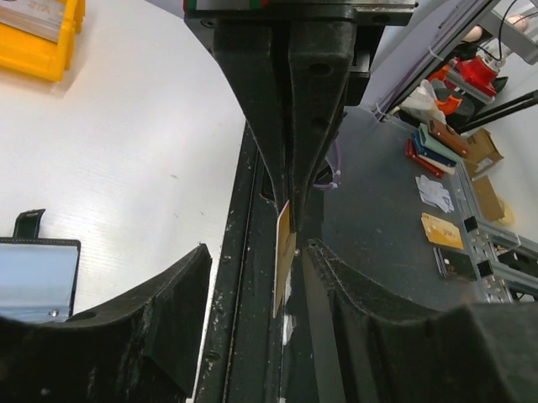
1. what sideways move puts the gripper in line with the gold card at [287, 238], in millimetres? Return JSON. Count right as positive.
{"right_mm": 16}
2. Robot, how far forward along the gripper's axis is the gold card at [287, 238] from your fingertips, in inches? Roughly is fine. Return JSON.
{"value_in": 1}
